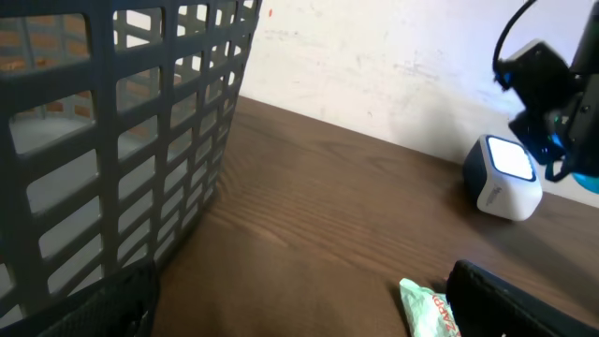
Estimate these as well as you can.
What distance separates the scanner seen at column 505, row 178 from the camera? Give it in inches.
17.5in
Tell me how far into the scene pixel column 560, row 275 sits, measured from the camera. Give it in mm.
390mm
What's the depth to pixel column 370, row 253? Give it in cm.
34.4cm
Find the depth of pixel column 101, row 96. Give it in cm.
10.8cm
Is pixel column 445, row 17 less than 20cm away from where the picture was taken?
no
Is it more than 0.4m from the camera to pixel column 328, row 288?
no
